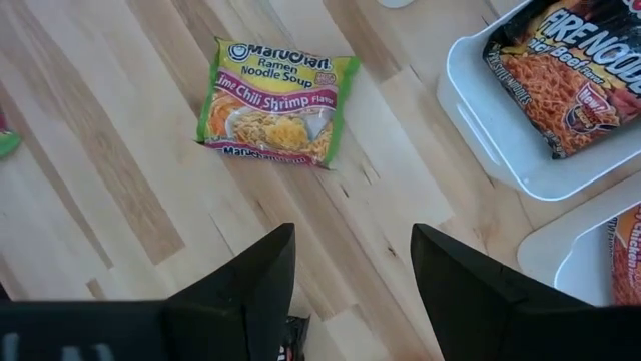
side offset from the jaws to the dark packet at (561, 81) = right 18 cm
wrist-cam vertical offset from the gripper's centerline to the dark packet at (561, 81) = up 4 cm
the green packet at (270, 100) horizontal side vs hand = left
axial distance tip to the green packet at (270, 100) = 21 cm
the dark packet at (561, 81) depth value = 26 cm
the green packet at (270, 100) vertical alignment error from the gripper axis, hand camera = up 2 cm
